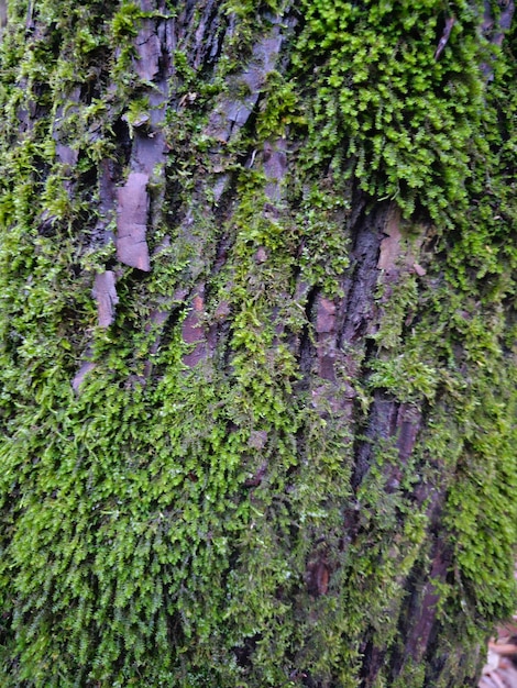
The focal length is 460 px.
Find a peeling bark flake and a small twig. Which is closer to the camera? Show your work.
Peeling bark flake: at (106, 297), depth ≈ 28.7 cm
Small twig: at (444, 36), depth ≈ 25.8 cm
Compare the depths: 25.8 < 28.7
Closer to the camera: small twig
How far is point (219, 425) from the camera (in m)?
0.293
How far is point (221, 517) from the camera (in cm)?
29.6
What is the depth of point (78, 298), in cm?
28.9
